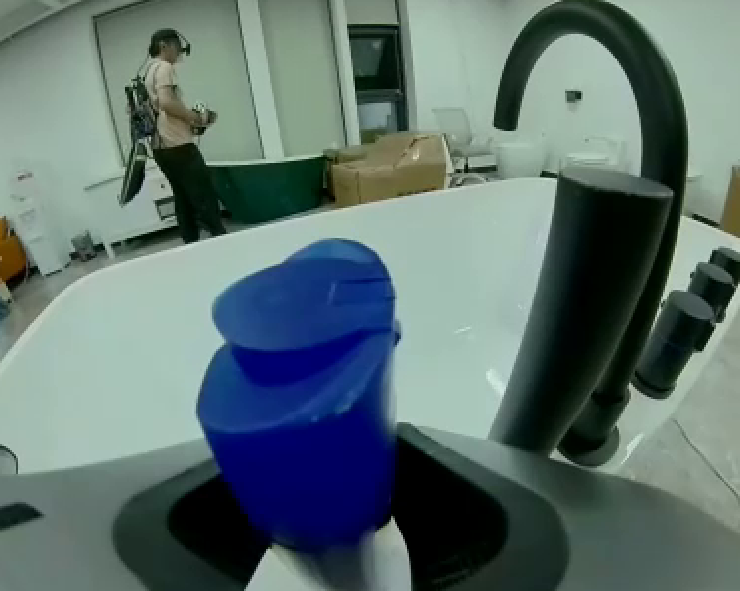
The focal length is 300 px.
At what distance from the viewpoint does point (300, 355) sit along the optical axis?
0.207 feet

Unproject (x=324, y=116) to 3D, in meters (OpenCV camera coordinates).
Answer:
(-0.497, -2.058, 3.080)

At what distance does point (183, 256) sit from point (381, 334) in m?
0.727

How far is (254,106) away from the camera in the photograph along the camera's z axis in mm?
2713

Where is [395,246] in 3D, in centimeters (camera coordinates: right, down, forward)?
(7.2, -13.4, 82.1)

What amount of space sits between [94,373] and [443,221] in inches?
37.28

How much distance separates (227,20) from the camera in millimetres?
2233

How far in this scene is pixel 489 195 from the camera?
0.880 metres

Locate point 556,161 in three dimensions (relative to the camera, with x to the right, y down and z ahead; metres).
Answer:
(2.311, -1.618, 3.210)

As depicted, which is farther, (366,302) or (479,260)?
(479,260)

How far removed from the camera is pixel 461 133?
10.215 ft

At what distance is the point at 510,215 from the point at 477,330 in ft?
1.305

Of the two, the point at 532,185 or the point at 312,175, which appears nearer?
the point at 532,185

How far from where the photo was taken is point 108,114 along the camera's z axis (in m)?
2.123

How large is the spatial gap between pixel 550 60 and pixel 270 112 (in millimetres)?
3302

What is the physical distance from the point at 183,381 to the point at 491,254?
3.241 ft

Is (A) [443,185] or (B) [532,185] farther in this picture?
(A) [443,185]

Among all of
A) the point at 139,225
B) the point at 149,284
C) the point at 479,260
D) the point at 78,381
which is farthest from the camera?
the point at 139,225

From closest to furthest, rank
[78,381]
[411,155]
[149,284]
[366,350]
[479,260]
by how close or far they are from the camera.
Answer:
[366,350] < [78,381] < [149,284] < [479,260] < [411,155]

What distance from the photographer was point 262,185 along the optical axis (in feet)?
8.266

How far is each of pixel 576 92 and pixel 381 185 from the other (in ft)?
8.923

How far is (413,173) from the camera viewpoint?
2105mm

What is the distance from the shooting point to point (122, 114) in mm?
2250
